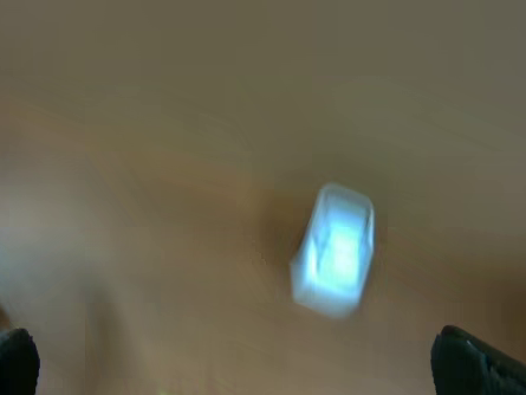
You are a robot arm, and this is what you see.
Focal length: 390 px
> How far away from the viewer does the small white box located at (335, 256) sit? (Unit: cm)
About 57.6 centimeters
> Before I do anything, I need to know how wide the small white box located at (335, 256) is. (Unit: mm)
About 107 millimeters
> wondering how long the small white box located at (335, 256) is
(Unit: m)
About 0.199 meters
